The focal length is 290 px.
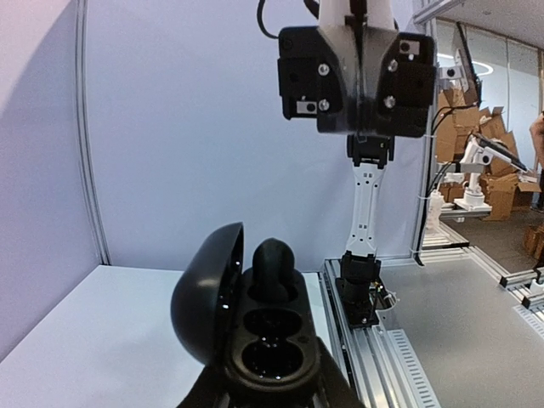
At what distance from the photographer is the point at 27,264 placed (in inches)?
20.78

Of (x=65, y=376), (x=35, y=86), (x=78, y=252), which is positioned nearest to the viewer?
(x=65, y=376)

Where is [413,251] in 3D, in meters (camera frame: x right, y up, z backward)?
(0.456, -0.163, -0.833)

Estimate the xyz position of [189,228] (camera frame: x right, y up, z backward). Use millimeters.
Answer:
(-236, -84, -830)

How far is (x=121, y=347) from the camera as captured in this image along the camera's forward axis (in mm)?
498

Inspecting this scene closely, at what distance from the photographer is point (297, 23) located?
66.7cm

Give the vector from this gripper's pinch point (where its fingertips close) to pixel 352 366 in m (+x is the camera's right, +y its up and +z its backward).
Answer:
(0.153, -0.257, -0.368)

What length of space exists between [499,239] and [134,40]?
11.660 feet

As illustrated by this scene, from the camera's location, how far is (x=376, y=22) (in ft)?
0.515

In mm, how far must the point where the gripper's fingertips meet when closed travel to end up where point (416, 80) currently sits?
172

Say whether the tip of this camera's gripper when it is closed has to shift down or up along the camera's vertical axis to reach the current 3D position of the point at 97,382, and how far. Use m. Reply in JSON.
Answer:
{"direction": "down", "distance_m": 0.286}

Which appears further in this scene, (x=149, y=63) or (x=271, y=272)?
(x=149, y=63)

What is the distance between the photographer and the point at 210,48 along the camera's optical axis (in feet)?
2.282

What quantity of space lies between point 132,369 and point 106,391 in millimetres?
71

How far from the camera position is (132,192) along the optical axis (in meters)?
0.810

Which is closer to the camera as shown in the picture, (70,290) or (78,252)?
(70,290)

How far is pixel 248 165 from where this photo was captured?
778 millimetres

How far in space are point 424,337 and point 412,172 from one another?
18.41 inches

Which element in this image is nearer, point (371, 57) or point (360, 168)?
point (371, 57)

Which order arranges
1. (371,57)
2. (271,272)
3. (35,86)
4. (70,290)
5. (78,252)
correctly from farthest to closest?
1. (78,252)
2. (70,290)
3. (35,86)
4. (371,57)
5. (271,272)

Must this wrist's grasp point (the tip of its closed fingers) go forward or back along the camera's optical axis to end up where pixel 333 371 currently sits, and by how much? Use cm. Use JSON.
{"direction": "back", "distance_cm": 2.3}

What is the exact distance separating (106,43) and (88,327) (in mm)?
785

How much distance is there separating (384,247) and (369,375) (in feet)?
1.568

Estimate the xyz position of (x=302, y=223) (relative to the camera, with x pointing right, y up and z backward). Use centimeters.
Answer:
(9.2, -6.6, -81.6)

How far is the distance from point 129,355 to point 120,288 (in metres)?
0.276

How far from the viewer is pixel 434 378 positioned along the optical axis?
39.3cm

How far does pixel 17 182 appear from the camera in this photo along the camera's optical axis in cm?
50.5
